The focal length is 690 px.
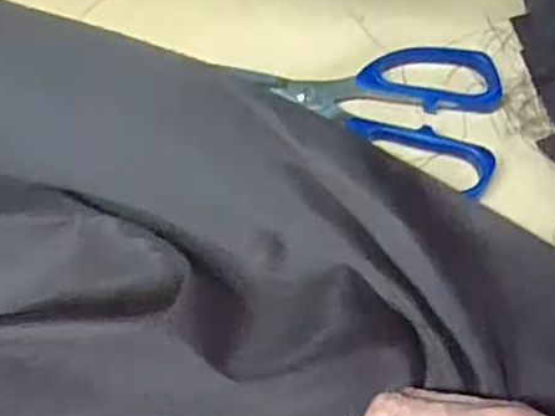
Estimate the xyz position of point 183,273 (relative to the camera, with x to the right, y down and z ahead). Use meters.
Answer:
(-0.040, 0.028, 0.295)

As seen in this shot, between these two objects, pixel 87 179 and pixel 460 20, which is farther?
pixel 460 20

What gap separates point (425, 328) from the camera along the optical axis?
323 millimetres

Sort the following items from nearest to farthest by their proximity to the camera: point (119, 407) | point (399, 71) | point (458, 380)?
point (119, 407)
point (458, 380)
point (399, 71)

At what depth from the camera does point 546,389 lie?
31.4cm

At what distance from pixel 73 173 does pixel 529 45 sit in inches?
10.46

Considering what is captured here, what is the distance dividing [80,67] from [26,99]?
32mm

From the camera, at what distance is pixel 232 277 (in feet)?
1.093

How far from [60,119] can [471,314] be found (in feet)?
0.751

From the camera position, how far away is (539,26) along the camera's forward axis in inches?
15.95

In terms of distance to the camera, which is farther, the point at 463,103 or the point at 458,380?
the point at 463,103

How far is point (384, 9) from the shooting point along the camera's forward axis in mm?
410

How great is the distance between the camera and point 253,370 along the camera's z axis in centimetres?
28.1

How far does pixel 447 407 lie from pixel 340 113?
0.173m

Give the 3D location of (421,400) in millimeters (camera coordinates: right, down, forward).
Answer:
(56, 75, 267)

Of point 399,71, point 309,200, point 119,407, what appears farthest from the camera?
point 399,71

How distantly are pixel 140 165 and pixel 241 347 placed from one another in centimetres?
12.3

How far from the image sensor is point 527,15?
40.9cm

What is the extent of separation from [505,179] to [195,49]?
0.615ft

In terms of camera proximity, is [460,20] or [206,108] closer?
[206,108]

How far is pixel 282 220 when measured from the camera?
34.7 centimetres

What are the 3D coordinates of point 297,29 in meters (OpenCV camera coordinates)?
(0.012, -0.104, 0.406)

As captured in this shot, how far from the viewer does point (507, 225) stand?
1.131 ft
